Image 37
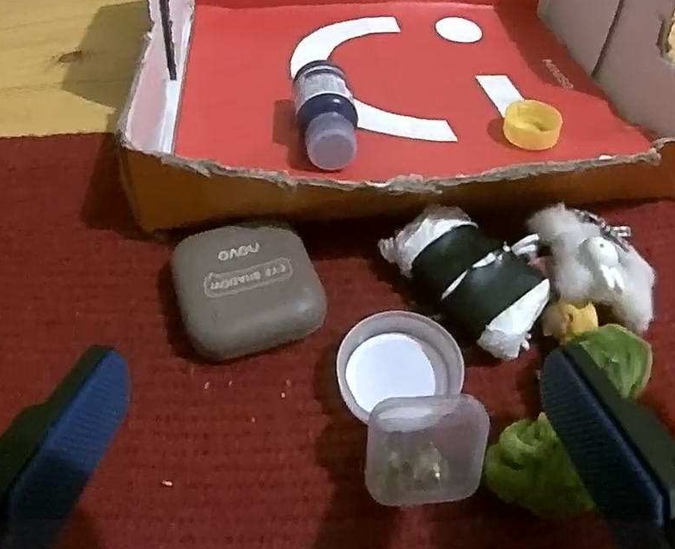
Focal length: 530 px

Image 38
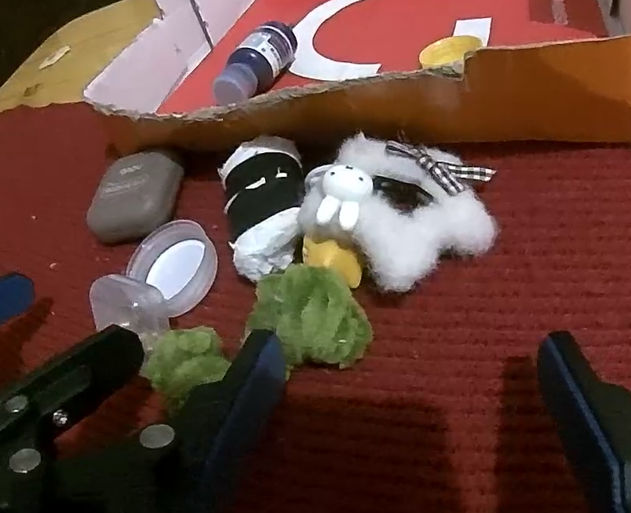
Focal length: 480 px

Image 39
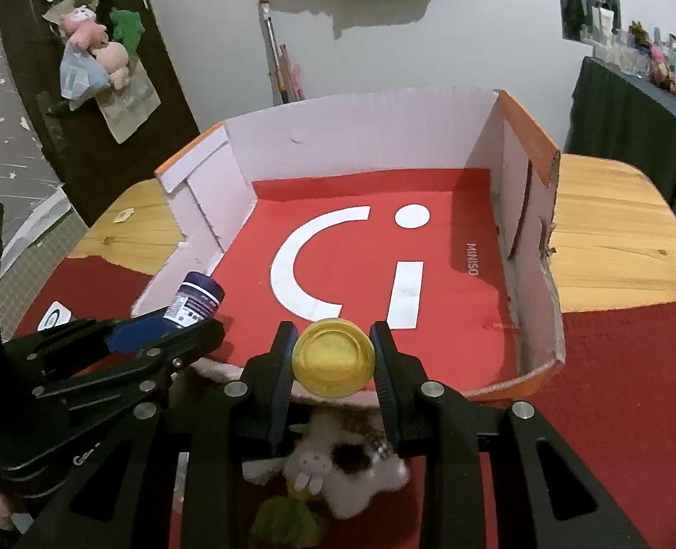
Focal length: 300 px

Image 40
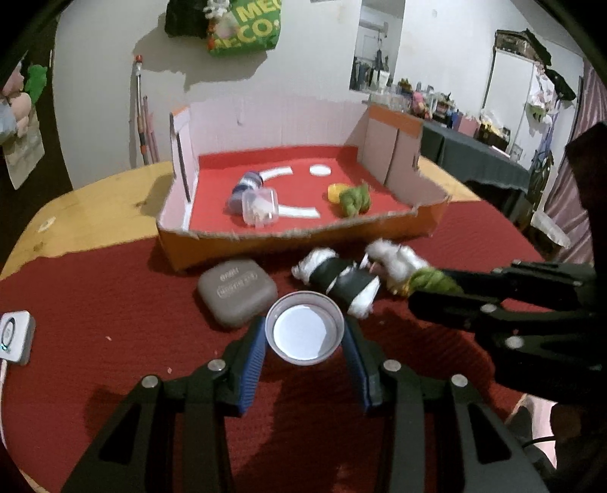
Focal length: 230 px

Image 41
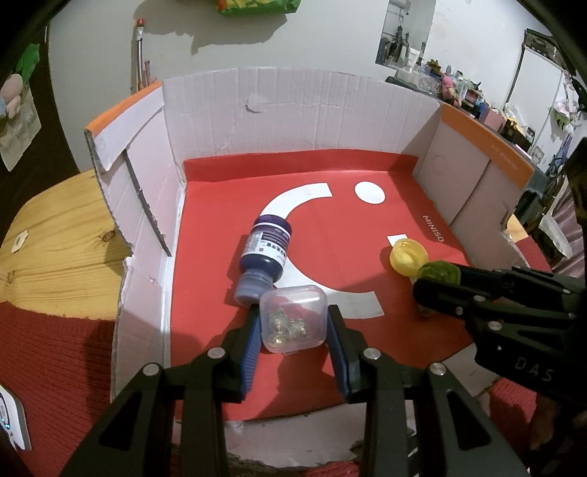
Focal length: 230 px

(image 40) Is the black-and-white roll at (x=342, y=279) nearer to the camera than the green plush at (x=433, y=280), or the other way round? I'd say the green plush.
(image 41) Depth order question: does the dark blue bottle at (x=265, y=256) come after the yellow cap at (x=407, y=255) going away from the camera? No
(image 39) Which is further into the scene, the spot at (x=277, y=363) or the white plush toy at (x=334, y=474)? The white plush toy at (x=334, y=474), by depth.
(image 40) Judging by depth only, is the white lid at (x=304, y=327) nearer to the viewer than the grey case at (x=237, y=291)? Yes
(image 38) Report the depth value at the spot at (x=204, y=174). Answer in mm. 233 millimeters, roughly.
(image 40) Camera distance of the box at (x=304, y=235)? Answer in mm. Estimated at 158 millimeters.
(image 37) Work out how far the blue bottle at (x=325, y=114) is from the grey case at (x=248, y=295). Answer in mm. That's roughly 89 millimeters.
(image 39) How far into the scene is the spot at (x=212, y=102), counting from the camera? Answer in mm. About 1266 millimeters.
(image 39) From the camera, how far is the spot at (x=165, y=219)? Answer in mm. Roughly 401 millimeters.
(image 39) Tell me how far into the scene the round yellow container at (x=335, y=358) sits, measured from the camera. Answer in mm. That's 106 millimeters.
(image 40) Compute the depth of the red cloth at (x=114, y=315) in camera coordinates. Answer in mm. Approximately 139 millimeters.
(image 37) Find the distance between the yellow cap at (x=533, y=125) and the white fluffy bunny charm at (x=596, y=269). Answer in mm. Around 117 millimeters.
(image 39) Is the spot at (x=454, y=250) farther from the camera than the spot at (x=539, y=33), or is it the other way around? The spot at (x=539, y=33) is deeper.
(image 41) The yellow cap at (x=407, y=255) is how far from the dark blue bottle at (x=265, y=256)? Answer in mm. Approximately 106 millimeters.
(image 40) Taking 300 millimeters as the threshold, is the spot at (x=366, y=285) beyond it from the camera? No
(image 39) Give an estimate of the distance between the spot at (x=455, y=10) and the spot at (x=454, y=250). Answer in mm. Around 1055 millimeters.
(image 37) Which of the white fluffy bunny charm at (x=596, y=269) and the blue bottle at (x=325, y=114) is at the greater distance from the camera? the blue bottle
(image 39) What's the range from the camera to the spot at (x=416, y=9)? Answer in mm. It's about 744 millimeters away.
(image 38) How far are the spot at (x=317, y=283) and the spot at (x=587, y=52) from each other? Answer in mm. Just about 108 millimeters.
